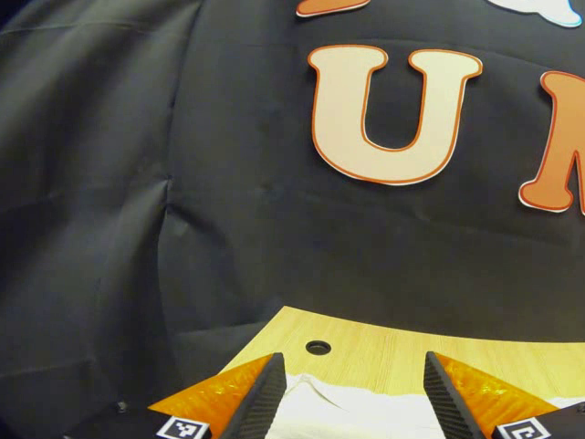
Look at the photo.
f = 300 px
If you stretched a string from point (425,79) straight to point (267,330), how long would it be in centimetres? Just the number.
70.2

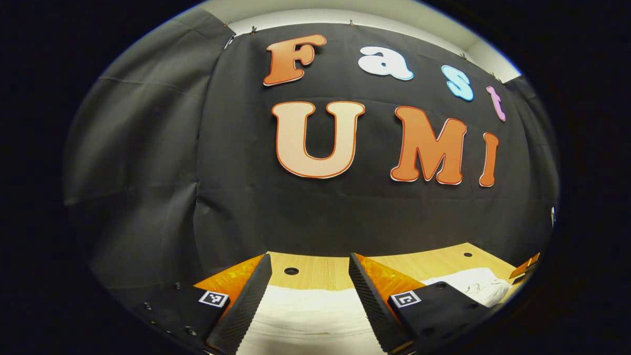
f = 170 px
If you stretched a string from point (313,61) straight to point (245,205), how long would it be in centimetres? Just the number.
82.4

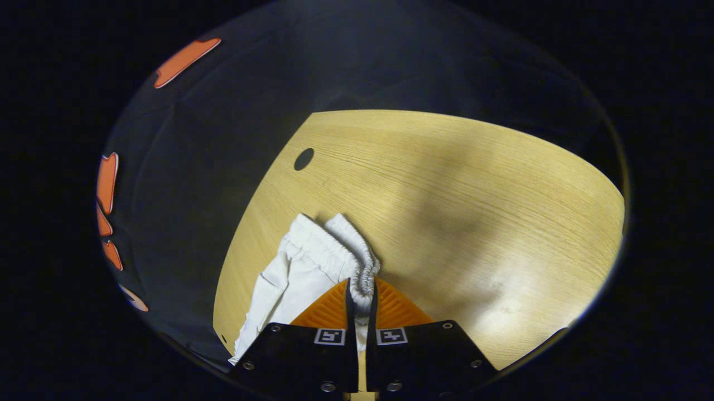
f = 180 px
If you stretched a string from point (338,218) straight to point (434,99), how long would it be in centimetres? Just the number.
52.9

